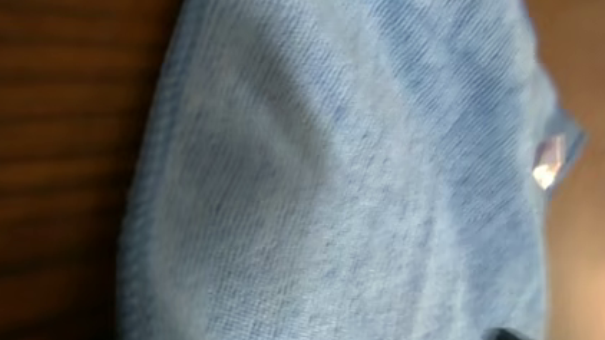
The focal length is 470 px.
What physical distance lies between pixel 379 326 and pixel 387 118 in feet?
0.243

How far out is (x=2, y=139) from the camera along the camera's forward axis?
0.264 ft

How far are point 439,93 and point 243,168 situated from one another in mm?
101

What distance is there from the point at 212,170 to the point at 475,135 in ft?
0.427

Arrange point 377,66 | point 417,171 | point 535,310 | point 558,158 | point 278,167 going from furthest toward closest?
1. point 558,158
2. point 535,310
3. point 417,171
4. point 377,66
5. point 278,167

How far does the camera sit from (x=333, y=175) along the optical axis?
0.474 ft

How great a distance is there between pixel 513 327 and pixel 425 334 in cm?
7.3

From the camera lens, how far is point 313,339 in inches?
5.47

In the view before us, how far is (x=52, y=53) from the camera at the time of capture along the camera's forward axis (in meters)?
0.086

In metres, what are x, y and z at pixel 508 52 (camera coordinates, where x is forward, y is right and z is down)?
(0.191, 0.084, -0.048)

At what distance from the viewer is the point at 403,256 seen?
0.177 metres

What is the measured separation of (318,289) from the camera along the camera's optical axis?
0.140m

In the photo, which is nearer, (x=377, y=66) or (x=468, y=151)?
(x=377, y=66)

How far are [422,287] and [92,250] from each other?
13.5 cm

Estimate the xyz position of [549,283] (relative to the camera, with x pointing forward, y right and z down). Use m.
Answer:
(0.350, 0.189, 0.086)

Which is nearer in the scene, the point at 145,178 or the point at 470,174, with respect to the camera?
the point at 145,178

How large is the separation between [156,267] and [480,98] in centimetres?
15.1

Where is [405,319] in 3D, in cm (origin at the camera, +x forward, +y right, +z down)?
(17.7, 4.0, 5.7)

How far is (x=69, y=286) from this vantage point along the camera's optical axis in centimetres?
8.9

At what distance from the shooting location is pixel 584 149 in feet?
1.374

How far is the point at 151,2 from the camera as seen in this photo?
0.330 feet

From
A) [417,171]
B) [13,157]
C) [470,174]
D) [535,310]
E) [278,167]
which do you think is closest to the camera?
[13,157]

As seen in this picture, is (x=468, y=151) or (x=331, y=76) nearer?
(x=331, y=76)
